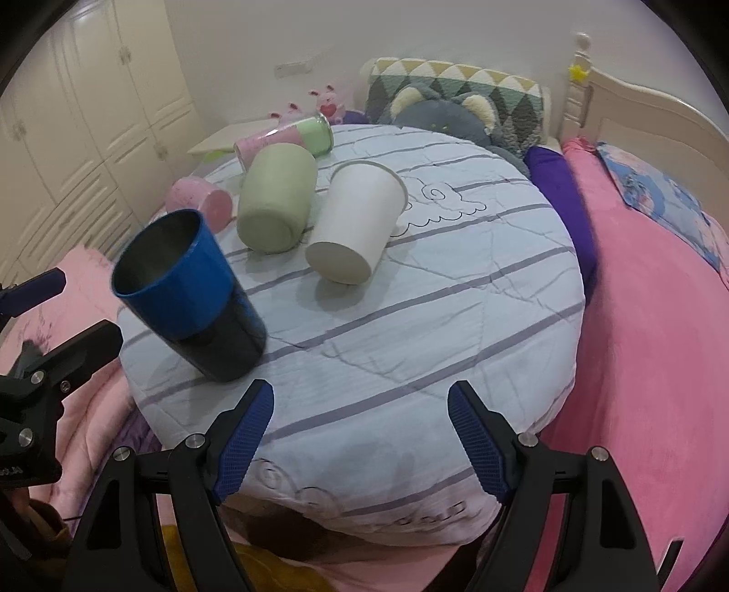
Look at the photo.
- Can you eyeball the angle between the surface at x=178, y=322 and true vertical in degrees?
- 2 deg
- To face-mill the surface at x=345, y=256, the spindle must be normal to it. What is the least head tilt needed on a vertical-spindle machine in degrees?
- 87 deg
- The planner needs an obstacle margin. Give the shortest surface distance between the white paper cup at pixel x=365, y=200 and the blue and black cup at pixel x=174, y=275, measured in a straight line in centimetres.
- 5.4 cm
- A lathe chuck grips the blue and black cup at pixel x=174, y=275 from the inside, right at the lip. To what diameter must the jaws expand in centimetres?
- 6.2 cm
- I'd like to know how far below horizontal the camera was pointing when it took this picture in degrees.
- 53 deg
